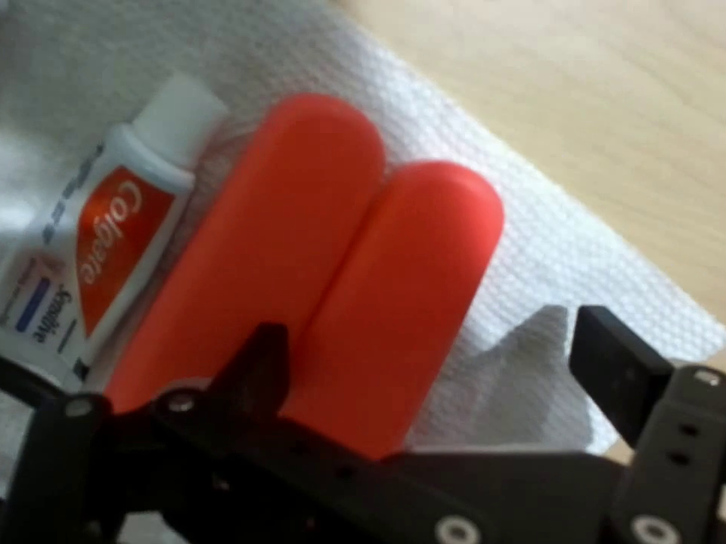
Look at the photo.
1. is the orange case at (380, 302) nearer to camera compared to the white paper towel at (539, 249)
yes
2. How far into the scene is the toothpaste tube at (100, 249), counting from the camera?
about 15.4 centimeters
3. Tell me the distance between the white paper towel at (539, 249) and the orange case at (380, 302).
about 6.0 centimeters
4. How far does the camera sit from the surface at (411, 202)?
about 15.1 centimeters
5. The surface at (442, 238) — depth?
about 15.3 centimeters
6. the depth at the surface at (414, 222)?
about 15.1 centimeters
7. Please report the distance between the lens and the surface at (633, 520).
about 7.4 centimeters
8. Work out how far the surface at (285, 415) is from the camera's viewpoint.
about 9.5 centimeters
